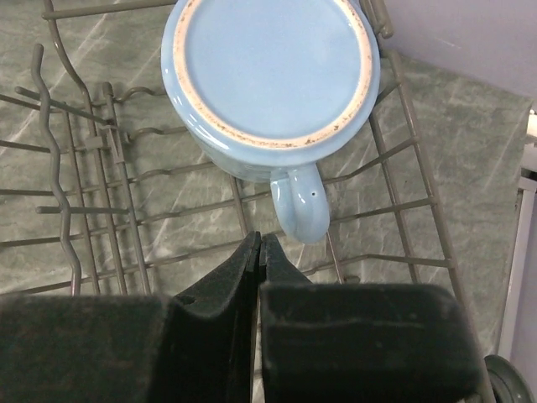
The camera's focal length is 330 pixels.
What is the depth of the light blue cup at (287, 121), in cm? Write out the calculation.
Real span ~ 8.1 cm
Edges: (183, 121), (365, 121)
Span in pixels = 365 - 183 = 182 px
Distance = focal length * real span / span in pixels = 330 * 8.1 / 182 = 14.7 cm
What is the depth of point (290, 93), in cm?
14.8
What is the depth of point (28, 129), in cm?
21.7
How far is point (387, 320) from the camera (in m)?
0.041
